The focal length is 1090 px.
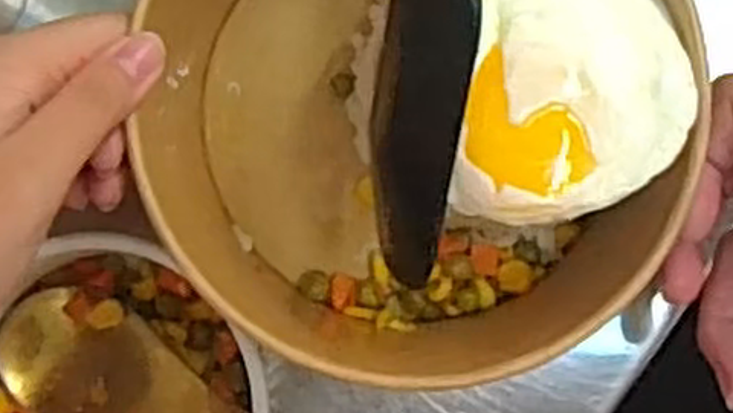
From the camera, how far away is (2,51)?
0.836 ft

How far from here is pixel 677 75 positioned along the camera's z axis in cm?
27.2

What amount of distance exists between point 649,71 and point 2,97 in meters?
0.156

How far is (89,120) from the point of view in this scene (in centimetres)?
25.7

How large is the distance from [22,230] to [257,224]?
0.360 ft

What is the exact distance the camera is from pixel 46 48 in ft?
0.861

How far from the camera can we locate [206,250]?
11.67 inches

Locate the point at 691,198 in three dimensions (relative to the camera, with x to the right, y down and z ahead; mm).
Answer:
(80, -3, 276)

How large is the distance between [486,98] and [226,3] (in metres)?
0.111

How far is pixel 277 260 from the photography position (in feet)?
1.133

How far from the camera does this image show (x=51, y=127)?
9.83 inches

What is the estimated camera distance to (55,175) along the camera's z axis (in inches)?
9.89

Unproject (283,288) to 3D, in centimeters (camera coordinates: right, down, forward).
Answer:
(-2.7, 2.5, 34.2)

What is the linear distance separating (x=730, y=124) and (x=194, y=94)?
0.159 meters

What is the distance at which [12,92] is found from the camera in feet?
0.828

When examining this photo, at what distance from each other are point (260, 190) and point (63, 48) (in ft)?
0.321

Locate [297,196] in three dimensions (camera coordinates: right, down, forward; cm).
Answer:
(-2.3, -0.3, 35.0)
